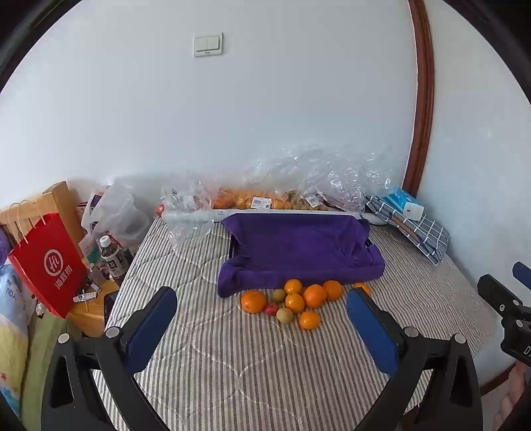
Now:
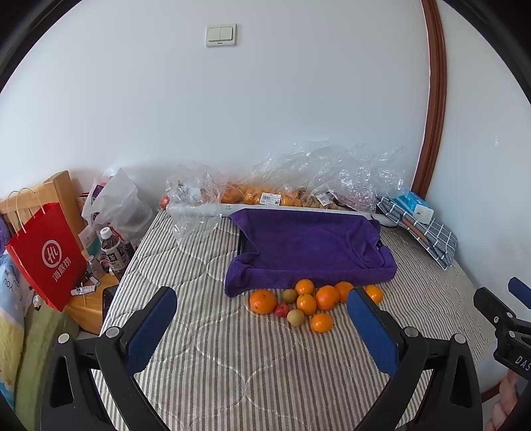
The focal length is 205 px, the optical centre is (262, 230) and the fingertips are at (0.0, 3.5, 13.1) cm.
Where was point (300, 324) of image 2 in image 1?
[289, 322]
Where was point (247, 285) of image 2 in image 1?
[239, 286]
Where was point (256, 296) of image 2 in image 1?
[247, 296]
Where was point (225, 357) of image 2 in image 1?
[219, 354]
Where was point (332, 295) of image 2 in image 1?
[319, 294]
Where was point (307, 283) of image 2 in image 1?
[295, 283]
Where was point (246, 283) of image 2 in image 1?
[238, 285]
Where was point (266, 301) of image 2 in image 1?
[256, 301]
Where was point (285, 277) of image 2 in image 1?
[276, 278]
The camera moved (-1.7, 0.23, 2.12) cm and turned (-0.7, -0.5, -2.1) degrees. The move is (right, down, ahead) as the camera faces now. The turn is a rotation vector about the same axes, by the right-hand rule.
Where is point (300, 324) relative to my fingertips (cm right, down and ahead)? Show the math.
Same point in image 1: (289, 322)
Lens distortion: too large to triangulate
Depth by eye ≈ 28.4 cm
Right of the camera ≈ 5.8 cm
Down from the camera ≈ 14.4 cm
Offset = (right, down, depth) - fingertips = (5.8, 14.4, 28.4) - (0.0, 3.5, 13.1) = (5.8, 10.9, 15.3) cm
Between the fingers? no
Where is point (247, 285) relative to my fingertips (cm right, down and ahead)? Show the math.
Same point in image 1: (239, 286)
Lens distortion: small
Without the rotation = (239, 286) rotated by (0.7, 0.5, 2.1) degrees = (239, 282)
Parallax in x = 239 - 247 = -8 px, too small to triangulate
Depth by eye ≈ 34.4 cm
Right of the camera ≈ -2.5 cm
Down from the camera ≈ 9.6 cm
Offset = (right, down, depth) - fingertips = (-2.5, 9.6, 34.4) - (0.0, 3.5, 13.1) = (-2.5, 6.1, 21.3) cm
Between the fingers? no
